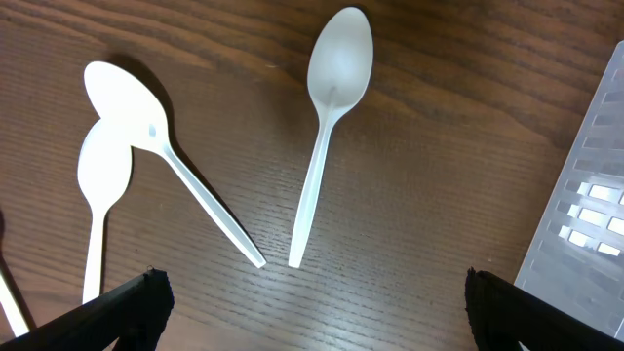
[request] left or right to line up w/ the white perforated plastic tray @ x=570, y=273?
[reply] Right.
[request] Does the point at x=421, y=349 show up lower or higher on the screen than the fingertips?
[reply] Lower.
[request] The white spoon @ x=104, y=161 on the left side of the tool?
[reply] Yes.
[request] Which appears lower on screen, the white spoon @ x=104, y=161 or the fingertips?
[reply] The fingertips.
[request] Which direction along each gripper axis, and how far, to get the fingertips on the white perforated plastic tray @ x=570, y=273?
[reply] 14.4 cm right, 5.4 cm down and 6.3 cm forward.
